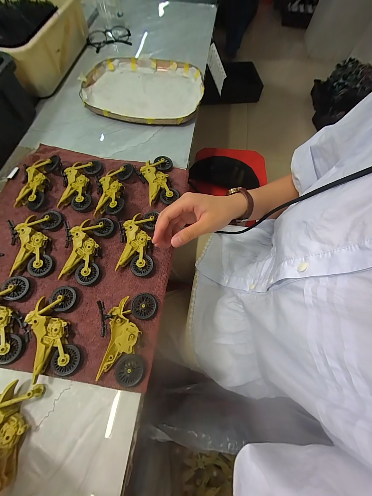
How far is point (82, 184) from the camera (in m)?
0.356
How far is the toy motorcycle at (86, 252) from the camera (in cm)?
31.5
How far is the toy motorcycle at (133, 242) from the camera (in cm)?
32.3
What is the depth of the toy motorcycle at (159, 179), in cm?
38.1
